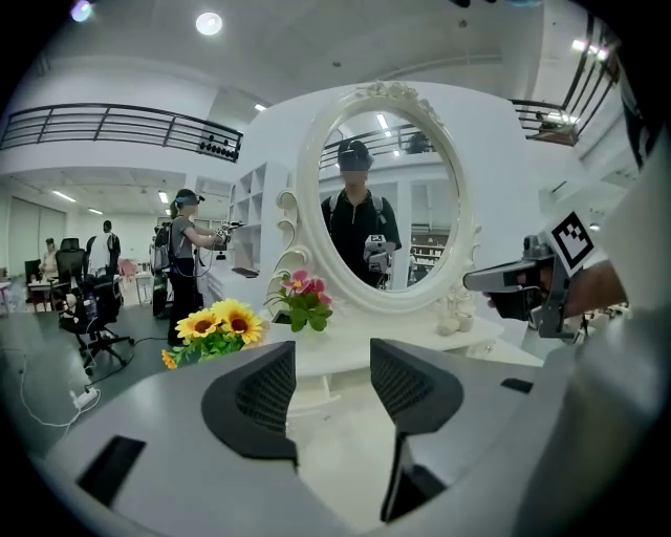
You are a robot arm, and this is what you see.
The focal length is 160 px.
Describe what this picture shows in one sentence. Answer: A fisheye view past dark gripper jaws shows a white vanity table with an ornate mirror and colourful flowers, in a large white room with people and office chairs in the background.
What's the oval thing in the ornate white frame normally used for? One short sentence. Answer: It's a mirror, used for looking at your reflection.
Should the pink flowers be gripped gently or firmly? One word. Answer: Gently
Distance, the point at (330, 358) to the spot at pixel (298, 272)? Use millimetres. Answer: approx. 178 mm
